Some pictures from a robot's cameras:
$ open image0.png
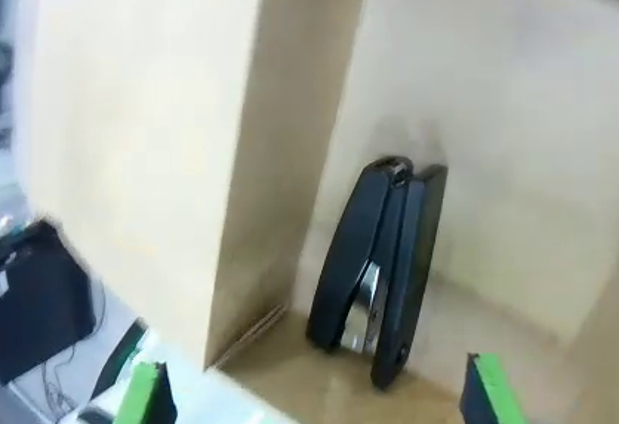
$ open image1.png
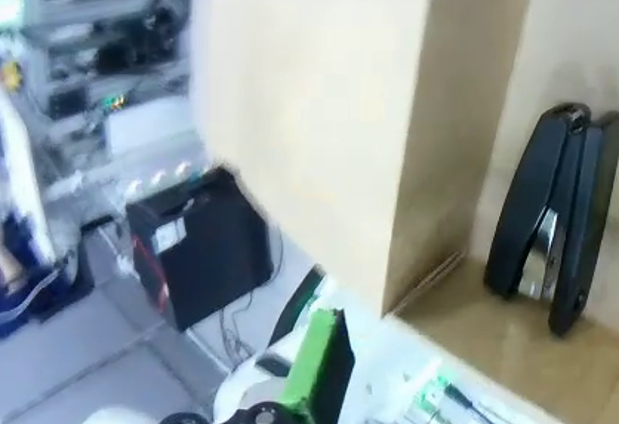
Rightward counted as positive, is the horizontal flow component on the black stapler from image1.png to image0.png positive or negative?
Negative.
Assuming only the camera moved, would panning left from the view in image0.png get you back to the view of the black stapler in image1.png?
Yes.
